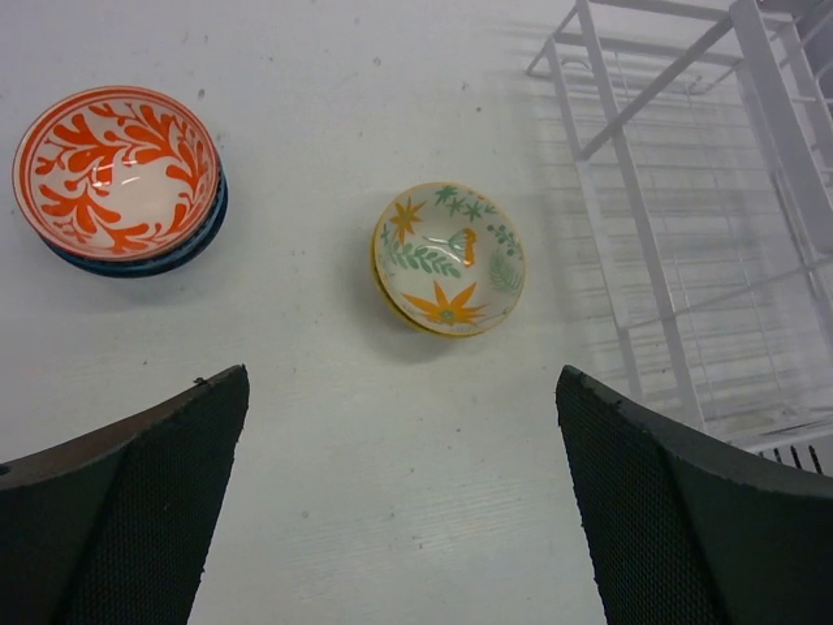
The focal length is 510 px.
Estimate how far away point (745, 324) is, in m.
0.551
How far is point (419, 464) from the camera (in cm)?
40.3
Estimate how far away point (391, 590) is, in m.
0.374
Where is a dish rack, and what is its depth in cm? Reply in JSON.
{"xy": [700, 142], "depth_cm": 59.8}
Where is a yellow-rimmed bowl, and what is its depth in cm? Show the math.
Location: (449, 266)
Edges: (449, 182), (449, 335)
Size in the image = 335 - 182 = 153 px
Real size ≈ 12.0 cm
Depth = focal length · real size / size in the image = 510 · 12.0 / 153 = 40.0 cm
